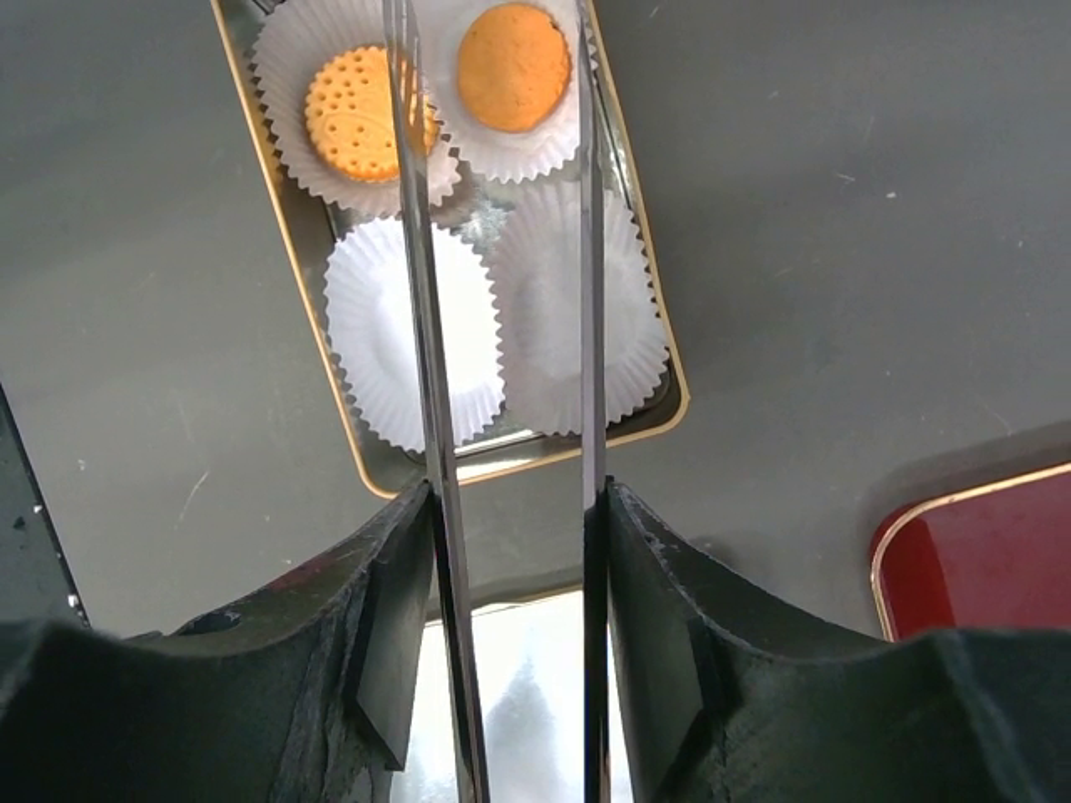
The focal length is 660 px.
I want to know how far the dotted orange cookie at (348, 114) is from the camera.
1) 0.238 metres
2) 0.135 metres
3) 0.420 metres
1
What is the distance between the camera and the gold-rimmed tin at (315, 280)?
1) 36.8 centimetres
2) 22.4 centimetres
2
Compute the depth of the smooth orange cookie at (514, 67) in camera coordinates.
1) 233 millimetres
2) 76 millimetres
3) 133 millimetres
1
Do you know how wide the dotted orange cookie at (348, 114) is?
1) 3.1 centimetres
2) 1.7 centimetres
1
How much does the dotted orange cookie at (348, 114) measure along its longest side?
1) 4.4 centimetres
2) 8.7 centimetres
1
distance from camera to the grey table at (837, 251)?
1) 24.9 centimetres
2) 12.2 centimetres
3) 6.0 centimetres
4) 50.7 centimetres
1
